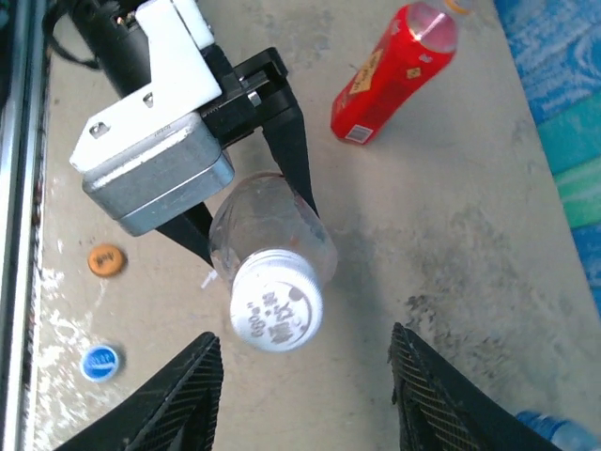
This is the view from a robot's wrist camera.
If the true camera distance of the small white scrap seen at (208, 278) were mistakenly recorded as the distance of the white cap seen at (277, 304), would the recorded value for the white cap seen at (277, 304) be too low or too high? Format: JSON
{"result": "too high"}
If a second camera were placed far out along the first camera's view direction, facing back at it, which object would it see as closer, the small white scrap seen at (208, 278) or the white cap seen at (277, 304)? Format: JSON
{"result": "the small white scrap"}
If the gripper moved a little to the right in this view, would it get closer to the small white scrap seen at (208, 278)? Format: JSON
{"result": "no"}
